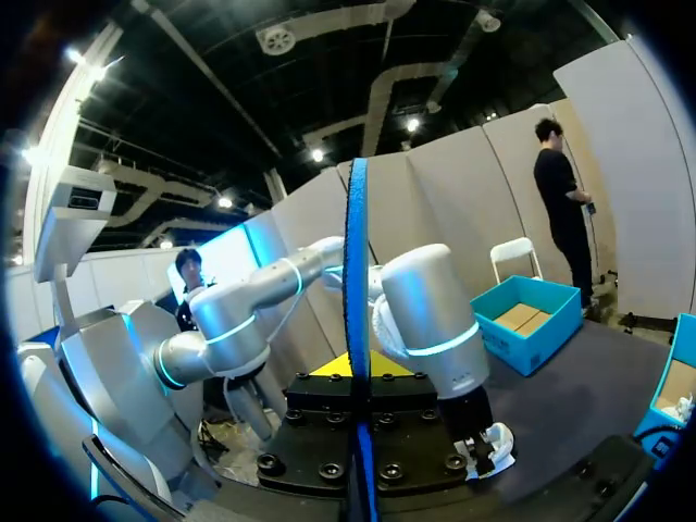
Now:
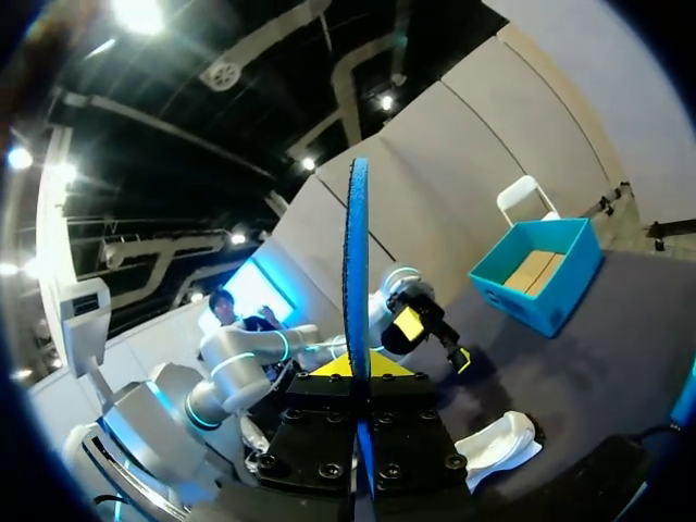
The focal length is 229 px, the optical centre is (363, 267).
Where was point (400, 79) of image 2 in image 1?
[434, 108]
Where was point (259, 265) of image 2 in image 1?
[249, 236]
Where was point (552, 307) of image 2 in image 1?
[535, 350]
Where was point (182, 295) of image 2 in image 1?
[153, 237]
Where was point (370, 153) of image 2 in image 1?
[390, 168]
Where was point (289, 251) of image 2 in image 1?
[282, 233]
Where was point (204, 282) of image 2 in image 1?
[178, 233]
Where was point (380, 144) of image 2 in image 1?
[404, 163]
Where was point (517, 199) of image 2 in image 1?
[510, 256]
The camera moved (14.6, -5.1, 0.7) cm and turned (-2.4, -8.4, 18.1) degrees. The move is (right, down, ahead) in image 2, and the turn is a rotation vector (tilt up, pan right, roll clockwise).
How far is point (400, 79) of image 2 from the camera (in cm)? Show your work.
Match in image 1: (434, 108)
Lens distortion: too large to triangulate
Depth by eye ~ 428.4 cm
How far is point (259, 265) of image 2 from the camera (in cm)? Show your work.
Match in image 1: (249, 236)
Lens distortion: too large to triangulate
Depth by eye ~ 199.4 cm
